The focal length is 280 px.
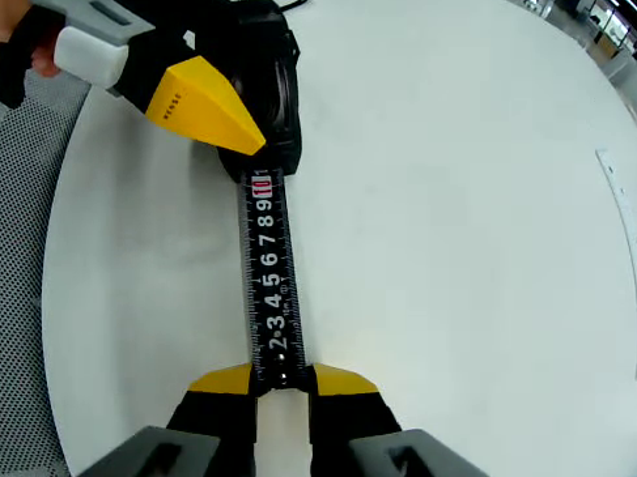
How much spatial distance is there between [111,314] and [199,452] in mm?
124

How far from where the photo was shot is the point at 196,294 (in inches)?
5.34

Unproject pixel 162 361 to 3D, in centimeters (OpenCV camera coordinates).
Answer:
(-8.3, 6.8, 12.3)

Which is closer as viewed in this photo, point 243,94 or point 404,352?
point 243,94

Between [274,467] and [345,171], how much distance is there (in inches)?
6.90

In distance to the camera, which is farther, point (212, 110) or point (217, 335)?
point (217, 335)

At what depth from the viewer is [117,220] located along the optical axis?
14.5 cm

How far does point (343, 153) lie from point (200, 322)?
0.423ft

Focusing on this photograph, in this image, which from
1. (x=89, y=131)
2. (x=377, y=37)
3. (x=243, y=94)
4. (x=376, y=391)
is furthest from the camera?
(x=377, y=37)

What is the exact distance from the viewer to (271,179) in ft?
0.45

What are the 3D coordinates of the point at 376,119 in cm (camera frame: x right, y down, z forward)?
(4.2, -8.2, 17.7)

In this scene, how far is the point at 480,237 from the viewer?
0.15 metres

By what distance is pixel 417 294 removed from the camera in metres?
0.14

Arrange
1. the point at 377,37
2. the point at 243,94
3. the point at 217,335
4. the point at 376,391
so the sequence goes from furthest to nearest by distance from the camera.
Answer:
the point at 377,37 > the point at 217,335 > the point at 243,94 > the point at 376,391

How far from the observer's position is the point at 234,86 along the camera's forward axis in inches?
4.01

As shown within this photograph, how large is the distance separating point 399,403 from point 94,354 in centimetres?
18.2

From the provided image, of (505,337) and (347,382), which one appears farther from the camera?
(505,337)

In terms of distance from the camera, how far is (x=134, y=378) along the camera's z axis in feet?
0.39

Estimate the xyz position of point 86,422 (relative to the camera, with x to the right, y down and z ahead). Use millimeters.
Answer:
(-147, 125, 102)

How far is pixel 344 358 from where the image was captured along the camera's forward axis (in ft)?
0.43

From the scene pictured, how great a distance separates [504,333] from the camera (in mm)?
138

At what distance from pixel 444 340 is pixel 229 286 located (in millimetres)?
121

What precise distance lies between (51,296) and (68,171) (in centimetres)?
10.5
